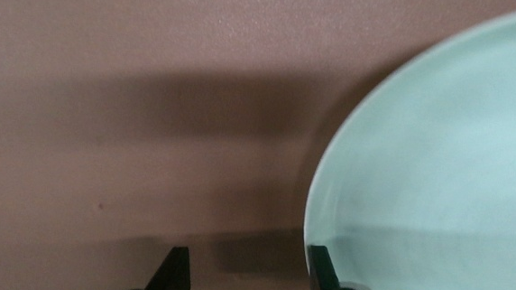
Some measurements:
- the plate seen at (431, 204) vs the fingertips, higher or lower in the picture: Higher.
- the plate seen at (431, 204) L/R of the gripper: Right.
